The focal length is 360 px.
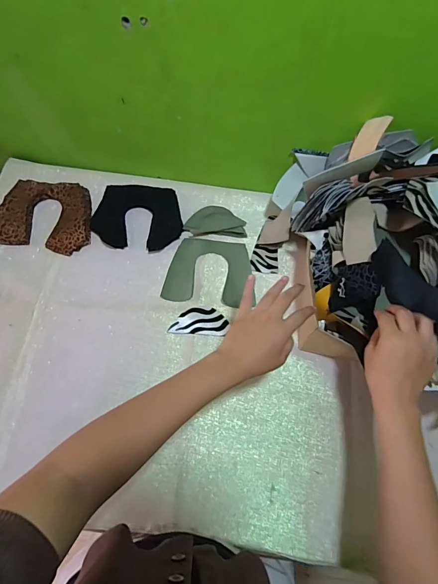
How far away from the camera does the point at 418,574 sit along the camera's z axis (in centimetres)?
32.8

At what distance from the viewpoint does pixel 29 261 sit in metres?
0.638

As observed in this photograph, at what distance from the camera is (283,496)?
0.521 m

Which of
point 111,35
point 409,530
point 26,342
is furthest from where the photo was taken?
point 26,342

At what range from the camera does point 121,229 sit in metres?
0.666

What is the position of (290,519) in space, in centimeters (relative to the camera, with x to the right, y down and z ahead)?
(10.0, 32.0, 50.7)

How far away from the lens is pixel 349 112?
530 millimetres

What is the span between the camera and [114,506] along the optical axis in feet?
1.625

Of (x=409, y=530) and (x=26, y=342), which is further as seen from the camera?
(x=26, y=342)

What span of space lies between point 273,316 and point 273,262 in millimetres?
232

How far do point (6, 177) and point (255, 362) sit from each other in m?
0.615

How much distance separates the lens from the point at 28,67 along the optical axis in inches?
20.75

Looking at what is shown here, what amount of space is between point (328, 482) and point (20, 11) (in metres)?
0.762

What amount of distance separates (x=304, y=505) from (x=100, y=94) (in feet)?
2.249

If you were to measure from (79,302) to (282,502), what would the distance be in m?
0.448

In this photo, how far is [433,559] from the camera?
33.3cm

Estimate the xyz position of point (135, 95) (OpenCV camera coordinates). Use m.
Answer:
(-0.129, -0.303, 0.557)

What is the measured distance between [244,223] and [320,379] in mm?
311

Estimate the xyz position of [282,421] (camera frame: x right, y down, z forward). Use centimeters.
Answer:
(10.0, 20.2, 56.2)

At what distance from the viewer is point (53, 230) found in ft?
2.155

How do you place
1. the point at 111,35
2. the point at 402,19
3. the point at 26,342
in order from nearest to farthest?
1. the point at 402,19
2. the point at 111,35
3. the point at 26,342

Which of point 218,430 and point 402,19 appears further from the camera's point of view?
point 218,430
